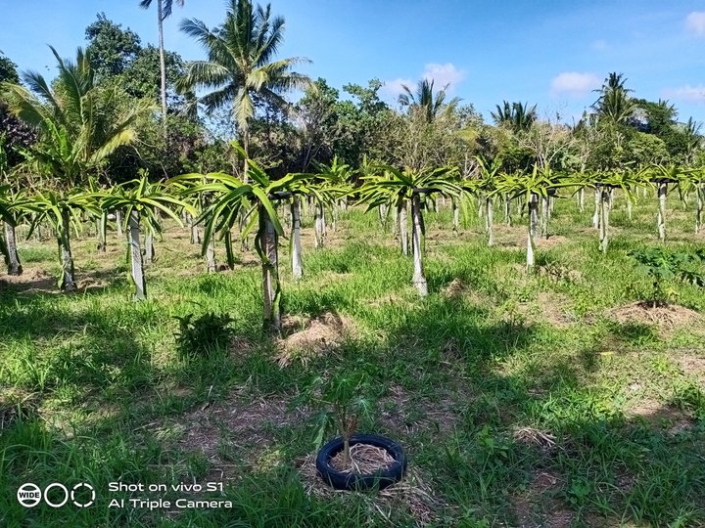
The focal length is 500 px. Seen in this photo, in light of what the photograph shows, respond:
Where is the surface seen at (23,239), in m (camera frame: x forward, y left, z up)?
(12.45, 8.20, 0.62)

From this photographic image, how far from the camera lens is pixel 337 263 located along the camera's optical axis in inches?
290

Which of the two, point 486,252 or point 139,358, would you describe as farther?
point 486,252

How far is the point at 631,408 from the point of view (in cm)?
315

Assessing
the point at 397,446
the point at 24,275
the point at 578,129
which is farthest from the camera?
the point at 578,129

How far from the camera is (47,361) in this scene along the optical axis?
3666 mm

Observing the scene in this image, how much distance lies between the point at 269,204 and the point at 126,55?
116ft

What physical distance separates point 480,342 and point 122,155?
1837 cm

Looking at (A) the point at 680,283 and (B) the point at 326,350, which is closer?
(B) the point at 326,350

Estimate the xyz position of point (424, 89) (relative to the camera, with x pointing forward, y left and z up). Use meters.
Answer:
(24.30, -3.50, 8.49)

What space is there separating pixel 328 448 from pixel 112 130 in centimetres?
1333

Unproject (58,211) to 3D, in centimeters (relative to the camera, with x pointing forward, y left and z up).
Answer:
(568, 334, 60)

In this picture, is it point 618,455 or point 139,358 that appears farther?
point 139,358

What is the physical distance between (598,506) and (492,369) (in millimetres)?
1481

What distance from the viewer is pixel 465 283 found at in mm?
5930

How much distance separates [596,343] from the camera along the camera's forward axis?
4.15m

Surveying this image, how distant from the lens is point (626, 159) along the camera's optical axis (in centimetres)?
2150

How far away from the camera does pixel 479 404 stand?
10.3ft

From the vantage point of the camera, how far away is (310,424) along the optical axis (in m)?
2.91

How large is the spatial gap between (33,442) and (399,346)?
8.24 feet

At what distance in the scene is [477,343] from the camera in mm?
4004

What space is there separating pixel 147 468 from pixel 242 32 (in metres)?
19.0

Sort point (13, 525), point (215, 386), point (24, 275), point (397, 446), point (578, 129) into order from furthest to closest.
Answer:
point (578, 129) → point (24, 275) → point (215, 386) → point (397, 446) → point (13, 525)
